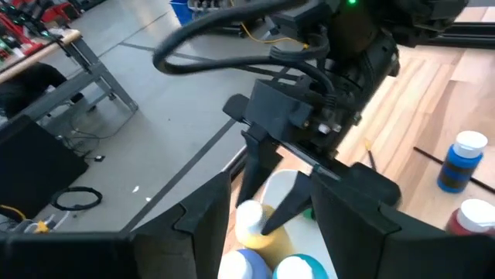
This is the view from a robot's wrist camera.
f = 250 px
Suppose the picture is mirrored top-to-bottom. Is the white cap near (x=472, y=140) then to the right or left of the yellow bottle near (x=272, y=245)? Answer: right
To swap the yellow bottle near (x=272, y=245) and the white cap near (x=472, y=140), which way should someone at the camera slide the yellow bottle near (x=272, y=245), right or left? Answer: right
